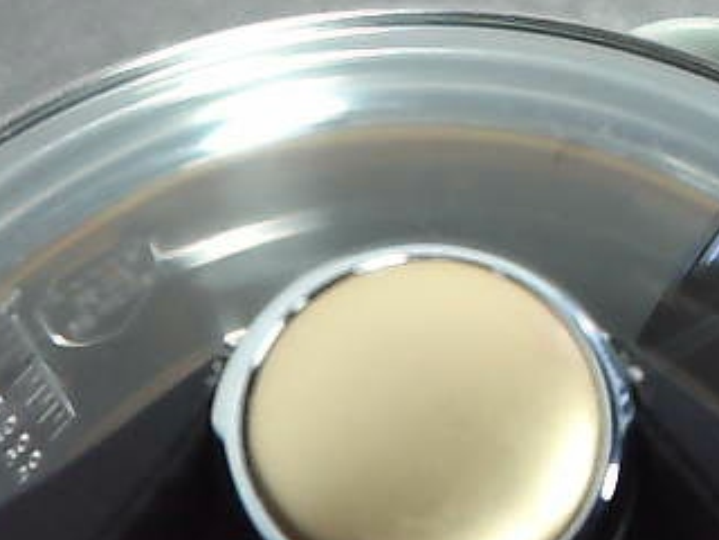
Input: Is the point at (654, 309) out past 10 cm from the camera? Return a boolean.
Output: true
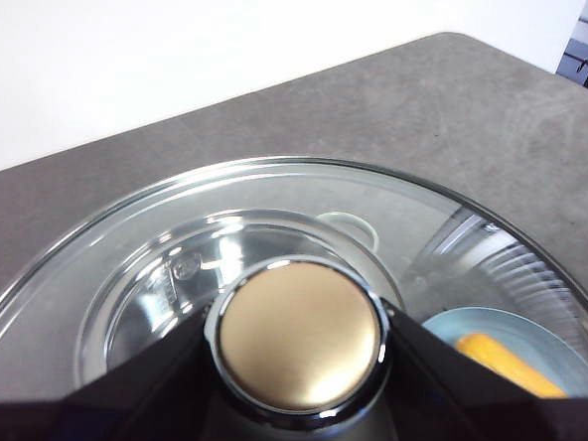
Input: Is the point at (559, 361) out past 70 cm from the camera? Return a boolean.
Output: false
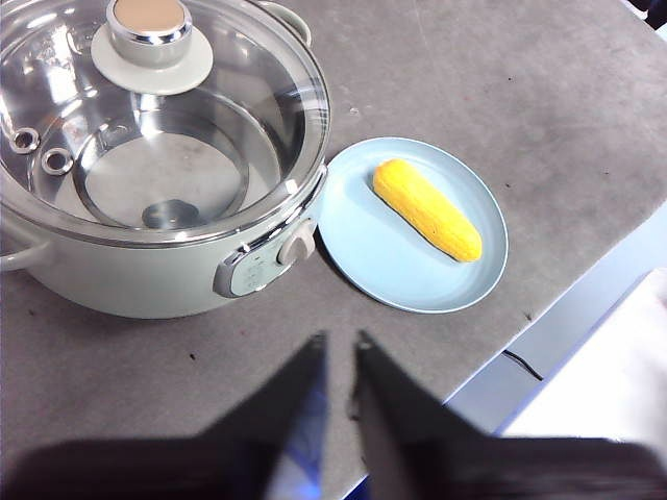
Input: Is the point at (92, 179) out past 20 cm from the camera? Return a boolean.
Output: true
